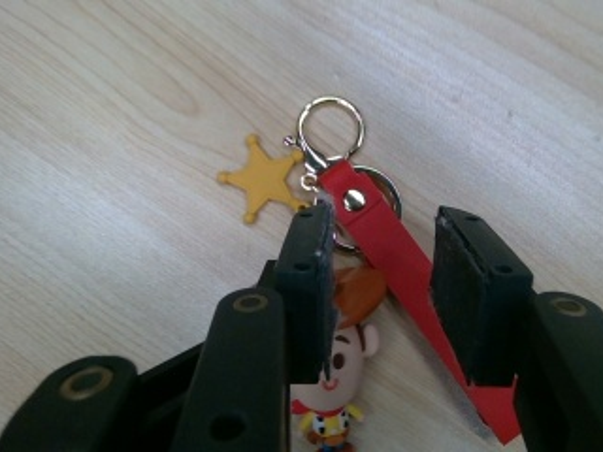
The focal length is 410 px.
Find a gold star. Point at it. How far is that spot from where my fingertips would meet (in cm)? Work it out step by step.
Where the fingertips would meet: at (382, 249), depth ≈ 11.2 cm
Gold star: at (262, 177), depth ≈ 14.0 cm
Forward = object depth − fingertip depth = 14.0 − 11.2 = 2.8 cm
Right of the fingertips ≈ -3.9 cm
Down from the fingertips ≈ -2.3 cm
Distance = √(forward² + right² + down²) = √(2.8² + (-3.9)² + (-2.3)²) = 5.3 cm
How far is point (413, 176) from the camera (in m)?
0.14
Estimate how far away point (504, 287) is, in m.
0.07
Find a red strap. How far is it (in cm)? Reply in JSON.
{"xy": [394, 255], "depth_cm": 13.4}
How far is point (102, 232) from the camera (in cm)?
14.0
